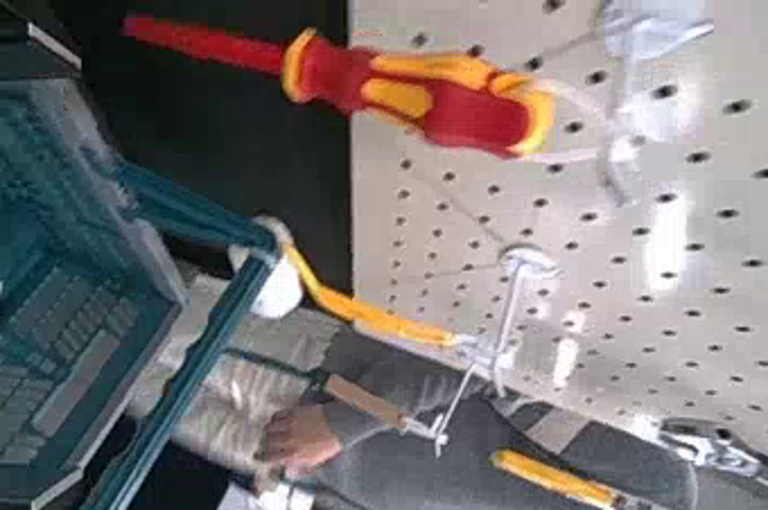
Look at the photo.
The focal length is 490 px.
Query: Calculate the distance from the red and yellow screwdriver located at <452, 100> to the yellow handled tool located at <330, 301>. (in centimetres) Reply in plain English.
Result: Around 18.9 centimeters, point to point.
